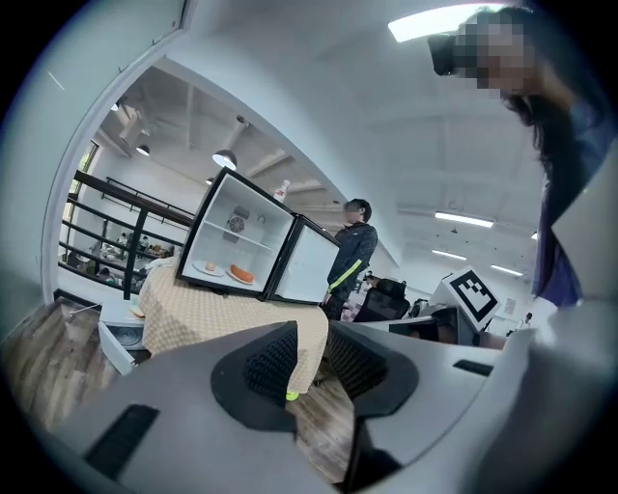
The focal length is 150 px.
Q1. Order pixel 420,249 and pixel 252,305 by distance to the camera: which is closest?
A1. Pixel 252,305

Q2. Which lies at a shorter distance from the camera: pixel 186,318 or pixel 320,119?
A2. Pixel 186,318

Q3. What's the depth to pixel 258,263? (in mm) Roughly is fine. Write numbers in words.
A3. Seven hundred ninety-seven millimetres

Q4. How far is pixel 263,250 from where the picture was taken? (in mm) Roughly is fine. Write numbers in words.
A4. Eight hundred eight millimetres

